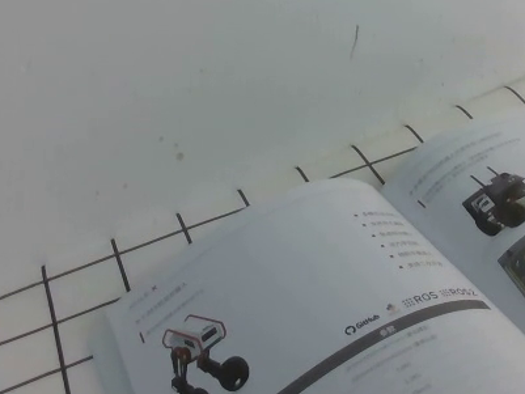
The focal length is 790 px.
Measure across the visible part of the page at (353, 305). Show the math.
Real span ~ 24.3 cm
Edge pixels: (113, 305), (491, 305)
Span in the image = 491 - 113 = 378 px
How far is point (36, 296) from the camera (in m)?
0.550
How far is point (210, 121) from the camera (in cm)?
57.1
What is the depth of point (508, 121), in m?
0.575
